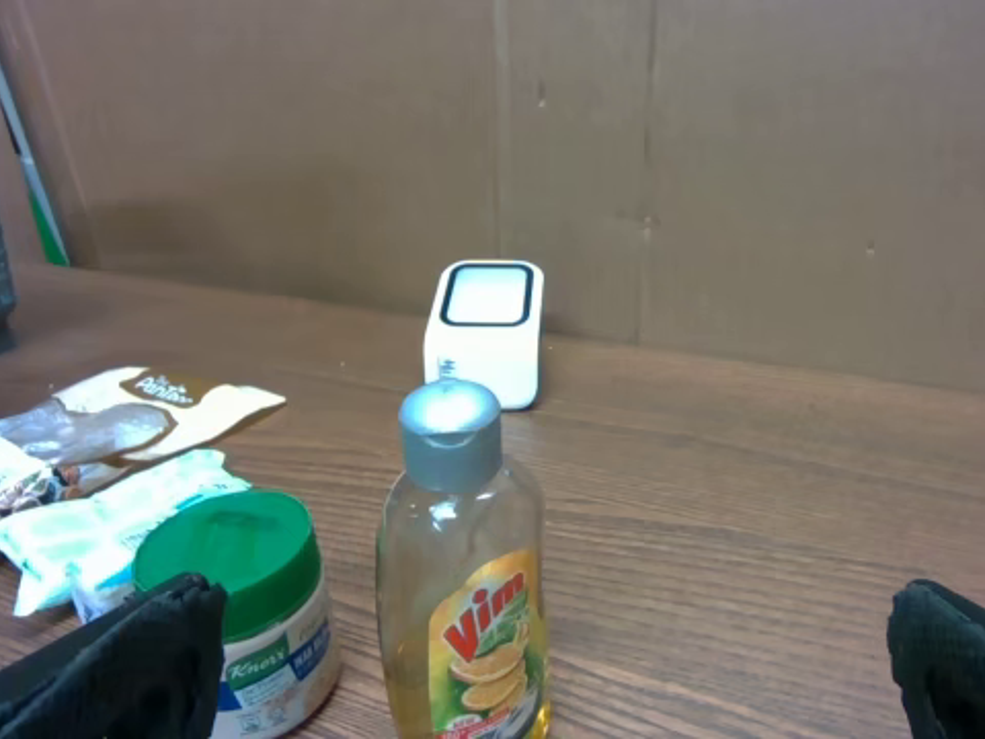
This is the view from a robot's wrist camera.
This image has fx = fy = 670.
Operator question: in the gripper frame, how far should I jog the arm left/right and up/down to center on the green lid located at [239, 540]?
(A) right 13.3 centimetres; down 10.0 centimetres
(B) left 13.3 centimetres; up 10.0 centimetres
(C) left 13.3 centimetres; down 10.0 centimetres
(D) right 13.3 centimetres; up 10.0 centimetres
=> C
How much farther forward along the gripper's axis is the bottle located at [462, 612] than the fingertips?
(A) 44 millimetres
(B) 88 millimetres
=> B
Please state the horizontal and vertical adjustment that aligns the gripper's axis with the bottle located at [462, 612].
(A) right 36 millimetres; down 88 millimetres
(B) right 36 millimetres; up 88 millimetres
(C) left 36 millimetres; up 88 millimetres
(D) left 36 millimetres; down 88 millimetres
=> D
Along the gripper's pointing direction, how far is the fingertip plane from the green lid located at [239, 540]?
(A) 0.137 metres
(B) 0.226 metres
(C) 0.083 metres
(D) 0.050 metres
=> A
